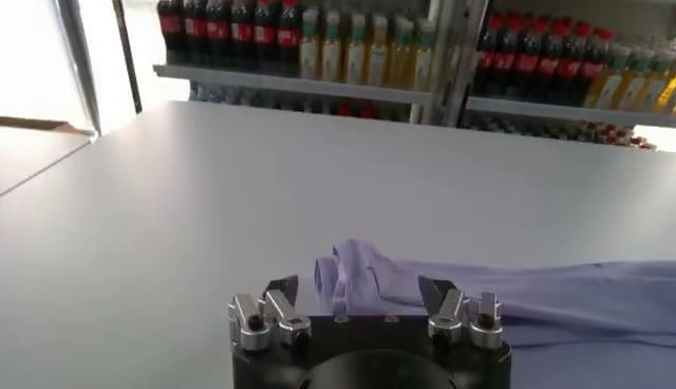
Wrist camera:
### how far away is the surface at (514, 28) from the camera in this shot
Approximately 106.9 cm.

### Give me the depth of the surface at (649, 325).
Approximately 28.7 cm.

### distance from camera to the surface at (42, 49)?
Approximately 168.7 cm.

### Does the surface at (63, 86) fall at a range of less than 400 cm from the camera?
Yes.

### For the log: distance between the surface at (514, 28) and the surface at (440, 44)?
Approximately 23.2 cm.

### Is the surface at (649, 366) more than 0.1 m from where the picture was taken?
Yes.

